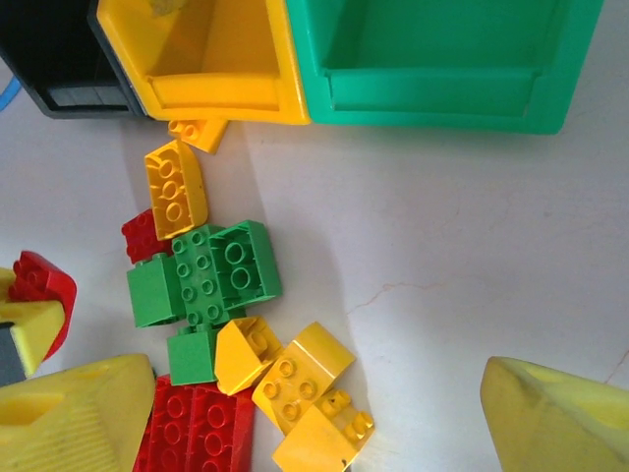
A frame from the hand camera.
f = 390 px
The approach-axis offset between the TCP and the yellow lego at (309, 366) is 3 inches.
The side offset from the fingertips to the green container at (448, 53) works out to 3 inches right.
The separation between the fingertips and the green brick at (153, 280) measures 7 inches.
Along the gripper's pointing direction, the green container at (448, 53) lies ahead of the fingertips by 7 inches.
To line the gripper up with the green container at (448, 53) in its own frame, it must move 3 inches up.
